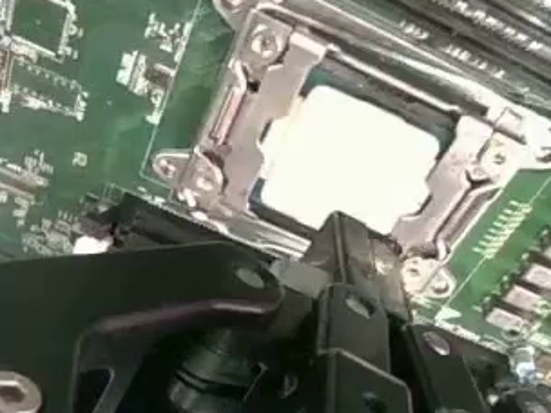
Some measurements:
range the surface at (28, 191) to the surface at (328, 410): 17.8 cm
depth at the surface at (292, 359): 11.5 cm
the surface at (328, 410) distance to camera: 8.6 cm
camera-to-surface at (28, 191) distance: 23.8 cm
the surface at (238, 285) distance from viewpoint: 11.0 cm
